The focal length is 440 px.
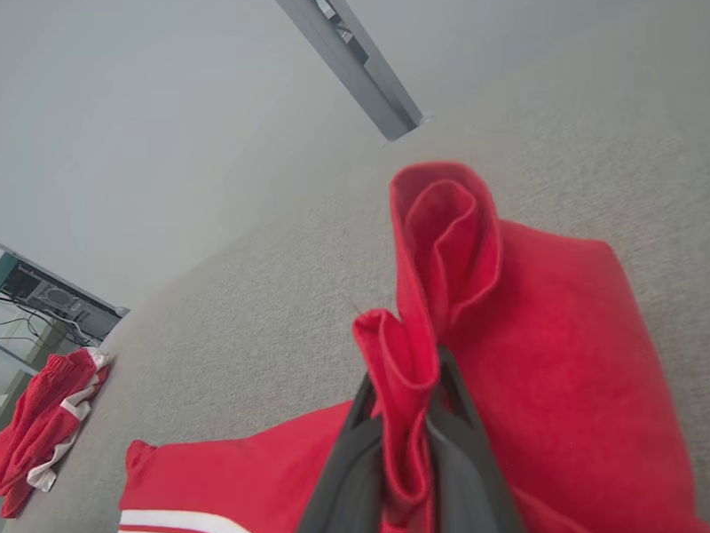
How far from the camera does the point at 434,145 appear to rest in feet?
1.18

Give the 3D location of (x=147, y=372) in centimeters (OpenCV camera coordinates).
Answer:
(-20.5, 10.6, 44.9)

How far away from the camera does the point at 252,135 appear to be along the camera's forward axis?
775 mm

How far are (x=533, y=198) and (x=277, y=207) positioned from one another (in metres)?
0.70

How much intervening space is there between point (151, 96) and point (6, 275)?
3.676ft

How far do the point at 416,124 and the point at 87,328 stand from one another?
5.181 feet

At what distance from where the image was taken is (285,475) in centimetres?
20.4

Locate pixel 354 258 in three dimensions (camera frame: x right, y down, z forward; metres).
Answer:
(0.000, -0.005, 0.315)

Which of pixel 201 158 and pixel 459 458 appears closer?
pixel 459 458

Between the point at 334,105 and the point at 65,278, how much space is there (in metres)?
0.90

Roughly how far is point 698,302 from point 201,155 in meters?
0.81

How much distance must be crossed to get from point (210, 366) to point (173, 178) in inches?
23.98

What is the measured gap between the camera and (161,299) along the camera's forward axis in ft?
2.00

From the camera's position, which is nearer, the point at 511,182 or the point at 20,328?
the point at 511,182

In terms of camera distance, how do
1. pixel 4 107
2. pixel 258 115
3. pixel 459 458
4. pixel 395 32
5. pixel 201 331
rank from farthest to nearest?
pixel 4 107 → pixel 258 115 → pixel 395 32 → pixel 201 331 → pixel 459 458

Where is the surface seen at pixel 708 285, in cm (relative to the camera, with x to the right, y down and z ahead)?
(12.9, 0.6, 14.6)

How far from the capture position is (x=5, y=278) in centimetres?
150.0

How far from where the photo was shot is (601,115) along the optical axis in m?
0.24

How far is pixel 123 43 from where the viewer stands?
27.54 inches

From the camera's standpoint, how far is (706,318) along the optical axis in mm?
140

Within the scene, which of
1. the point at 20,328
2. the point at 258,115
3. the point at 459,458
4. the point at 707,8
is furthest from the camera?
the point at 20,328

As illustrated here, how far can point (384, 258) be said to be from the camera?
0.949 feet

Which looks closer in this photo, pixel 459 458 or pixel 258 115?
pixel 459 458
